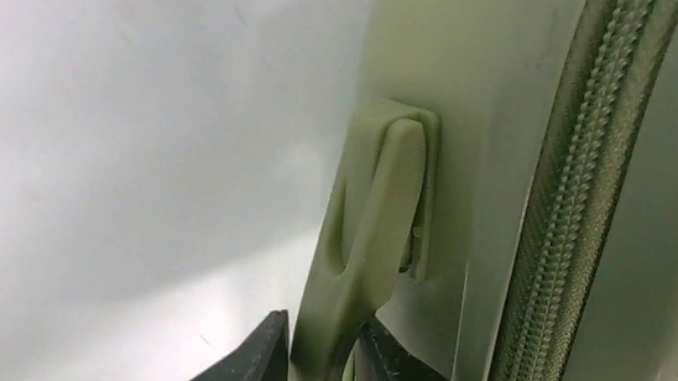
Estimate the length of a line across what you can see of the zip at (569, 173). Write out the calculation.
Real size ≈ 1.5 cm
Opposite edges: (538, 163), (620, 191)
Size in pixels = sqrt((620 - 538)^2 + (191 - 163)^2) = 87 px
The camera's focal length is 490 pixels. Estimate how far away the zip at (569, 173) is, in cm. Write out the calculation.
Distance from the camera = focal length * real size / size in pixels = 490 * 1.5 / 87 = 8.4 cm
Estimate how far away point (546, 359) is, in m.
0.11
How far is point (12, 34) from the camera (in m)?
0.14
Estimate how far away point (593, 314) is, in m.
0.10
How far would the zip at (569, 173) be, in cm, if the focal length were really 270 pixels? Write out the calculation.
Distance from the camera = focal length * real size / size in pixels = 270 * 1.5 / 87 = 4.7 cm
